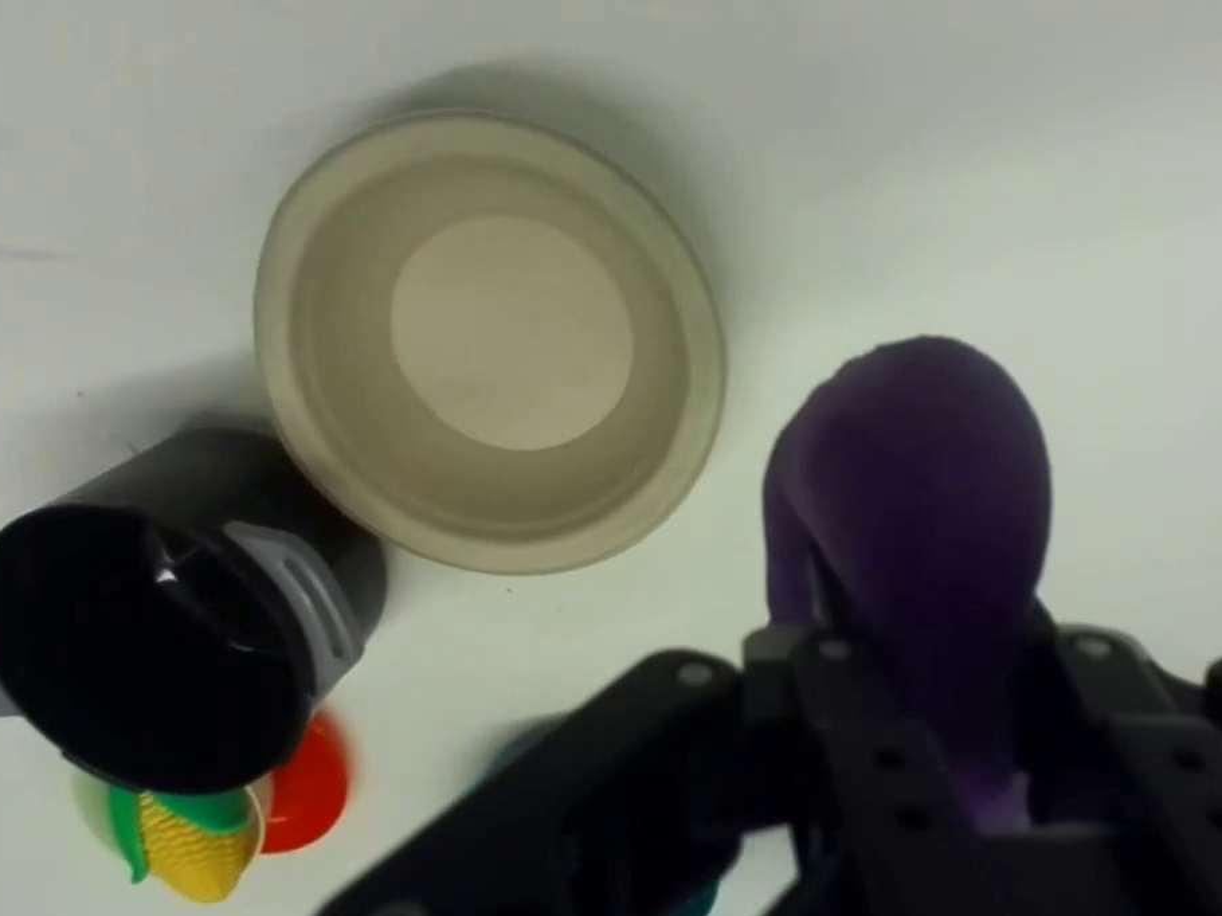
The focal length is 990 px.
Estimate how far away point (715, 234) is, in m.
0.338
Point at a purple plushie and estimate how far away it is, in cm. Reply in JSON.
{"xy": [921, 470], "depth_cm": 14.9}
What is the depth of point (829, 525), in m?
0.156
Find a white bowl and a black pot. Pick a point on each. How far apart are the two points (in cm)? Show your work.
White bowl: at (489, 335), depth: about 35.5 cm
Black pot: at (141, 646), depth: about 36.3 cm
Offset across the image: about 17.2 cm
Depth offset = 36.3 - 35.5 = 0.8 cm
Total distance = sqrt(offset across the image^2 + depth offset^2) = sqrt(17.2^2 + 0.8^2) = 17.2 cm
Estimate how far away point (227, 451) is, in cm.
34.4
